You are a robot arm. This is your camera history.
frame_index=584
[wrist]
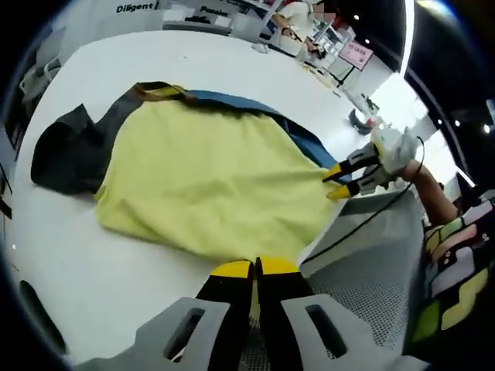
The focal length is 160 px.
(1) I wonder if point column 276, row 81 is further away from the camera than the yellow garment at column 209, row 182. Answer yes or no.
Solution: Yes.
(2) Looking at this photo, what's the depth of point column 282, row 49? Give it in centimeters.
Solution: 120.1
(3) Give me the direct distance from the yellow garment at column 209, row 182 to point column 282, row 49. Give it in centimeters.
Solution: 172.9
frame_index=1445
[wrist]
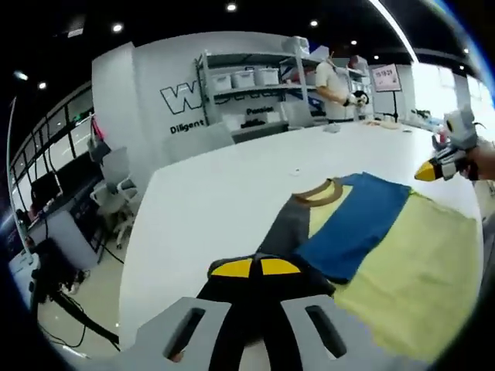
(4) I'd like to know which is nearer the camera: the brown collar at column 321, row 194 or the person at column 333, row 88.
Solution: brown collar
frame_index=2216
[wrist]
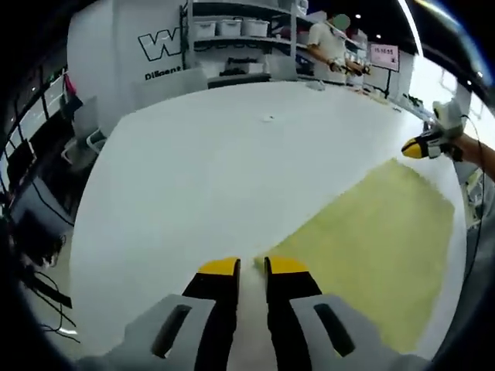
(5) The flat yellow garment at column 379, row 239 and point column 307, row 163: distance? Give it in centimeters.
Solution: 15.7
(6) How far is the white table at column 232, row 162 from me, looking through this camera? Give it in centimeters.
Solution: 25.0
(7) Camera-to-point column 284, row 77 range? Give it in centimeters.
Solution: 185.5
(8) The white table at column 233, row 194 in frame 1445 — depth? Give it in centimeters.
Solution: 40.2
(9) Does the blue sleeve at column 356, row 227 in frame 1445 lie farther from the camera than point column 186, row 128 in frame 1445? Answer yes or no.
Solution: No.
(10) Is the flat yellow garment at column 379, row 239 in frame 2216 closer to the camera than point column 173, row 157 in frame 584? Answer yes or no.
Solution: Yes.
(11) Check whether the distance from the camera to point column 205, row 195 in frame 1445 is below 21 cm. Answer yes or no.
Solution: No.
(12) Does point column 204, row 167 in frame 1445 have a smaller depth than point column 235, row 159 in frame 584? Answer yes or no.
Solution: No.
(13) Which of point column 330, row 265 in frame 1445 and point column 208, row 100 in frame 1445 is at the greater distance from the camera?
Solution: point column 208, row 100 in frame 1445
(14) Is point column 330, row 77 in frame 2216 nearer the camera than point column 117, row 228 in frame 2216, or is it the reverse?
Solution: point column 117, row 228 in frame 2216
